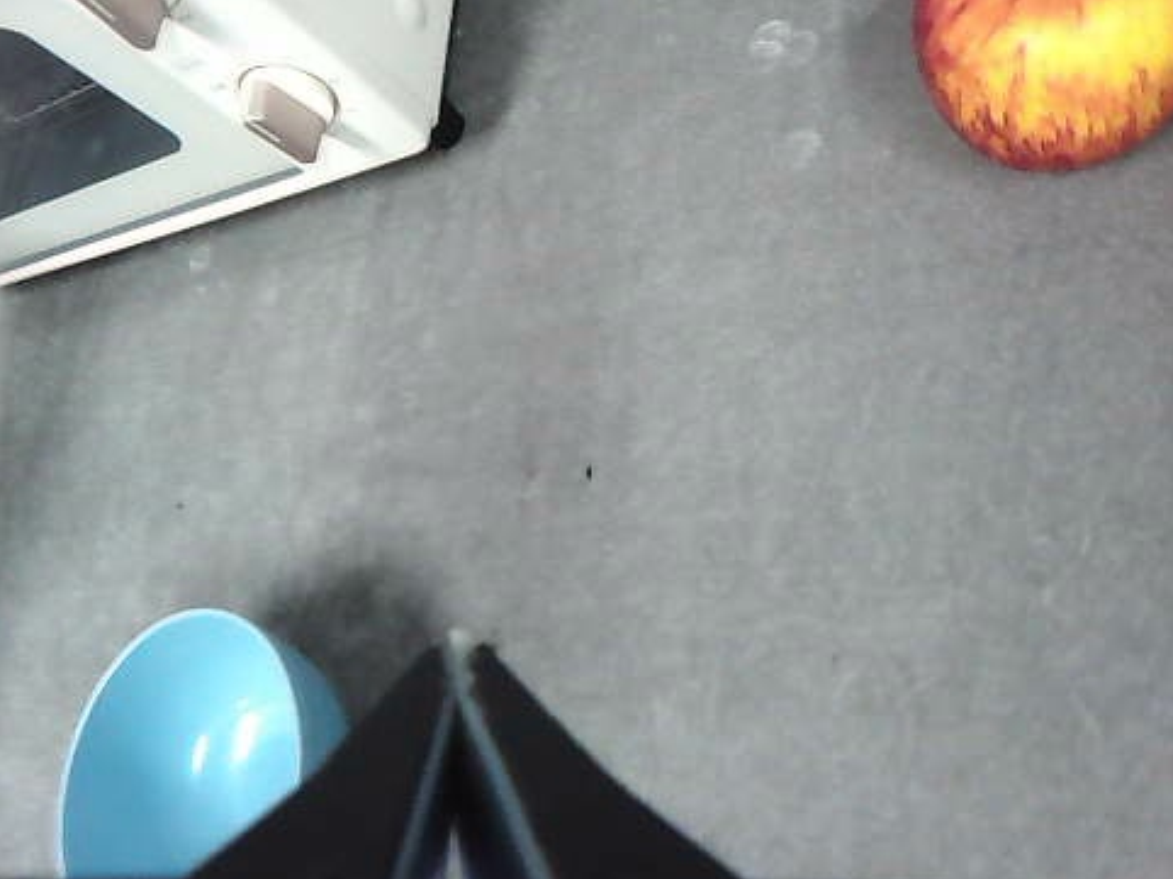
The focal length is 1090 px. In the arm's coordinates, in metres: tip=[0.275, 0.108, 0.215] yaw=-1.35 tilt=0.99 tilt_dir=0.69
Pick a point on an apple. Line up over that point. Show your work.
Apple: pixel (1069, 20)
Where the gripper would land: (901, 863)
Error right in the picture ≈ 0.088 m
Error up in the picture ≈ 0.184 m
Picture right, in the arm's axes = (cos(yaw), sin(yaw)) = (cos(-1.35), sin(-1.35)) = (0.219, -0.976)
Picture up, in the arm's axes = (-sin(yaw), cos(yaw)) = (0.976, 0.219)
Move = error right * picture right + error up * picture up = 0.088 * (0.219, -0.976) + 0.184 * (0.976, 0.219) = (0.199, -0.046) m
New position = tip + move = (0.275, 0.108) + (0.199, -0.046) = (0.474, 0.062) m
Length of the move = sqrt(0.199^2 + (-0.046)^2) = 0.204 m
Lined up to begin with (within 0.02 m)? 0.204 >= 0.02, so no
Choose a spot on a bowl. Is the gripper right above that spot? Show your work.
Bowl: pixel (198, 748)
Where the gripper would land: (901, 863)
Error right in the picture ≈ -0.259 m
Error up in the picture ≈ 0.056 m
Picture right, in the arm's axes = (cos(yaw), sin(yaw)) = (cos(-1.35), sin(-1.35)) = (0.219, -0.976)
Picture up, in the arm's axes = (-sin(yaw), cos(yaw)) = (0.976, 0.219)
Move = error right * picture right + error up * picture up = -0.259 * (0.219, -0.976) + 0.056 * (0.976, 0.219) = (-0.002, 0.265) m
New position = tip + move = (0.275, 0.108) + (-0.002, 0.265) = (0.273, 0.373) m
Length of the move = sqrt((-0.002)^2 + 0.265^2) = 0.265 m
Lined up (within 0.02 m)? 0.265 >= 0.02, so no
